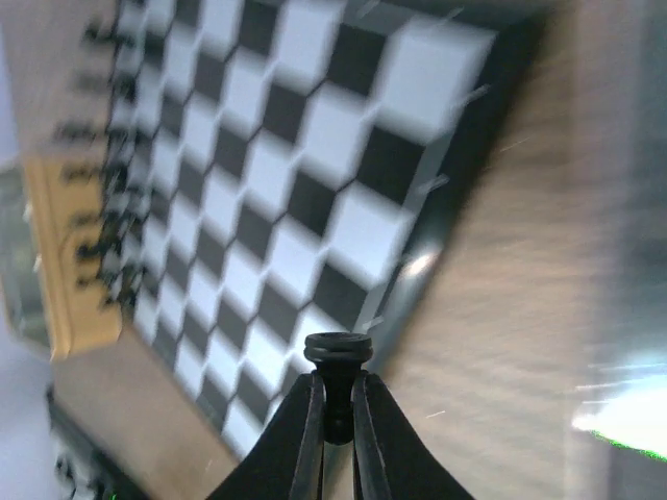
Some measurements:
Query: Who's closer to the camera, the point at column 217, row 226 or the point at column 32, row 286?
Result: point at column 217, row 226
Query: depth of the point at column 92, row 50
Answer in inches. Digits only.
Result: 13.8
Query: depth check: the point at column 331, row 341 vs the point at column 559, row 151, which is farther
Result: point at column 559, row 151
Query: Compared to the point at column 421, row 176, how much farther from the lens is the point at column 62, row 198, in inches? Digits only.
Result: 8.3
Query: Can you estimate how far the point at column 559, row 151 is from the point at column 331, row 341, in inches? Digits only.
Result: 4.0
